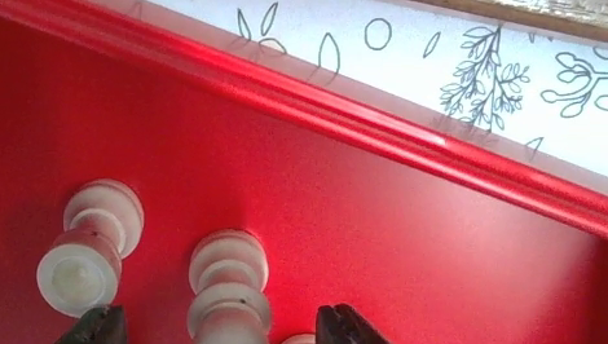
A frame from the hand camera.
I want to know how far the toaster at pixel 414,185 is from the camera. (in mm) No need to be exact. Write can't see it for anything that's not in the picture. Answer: can't see it
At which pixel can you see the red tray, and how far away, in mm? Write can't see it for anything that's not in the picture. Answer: 435,148, 68 mm
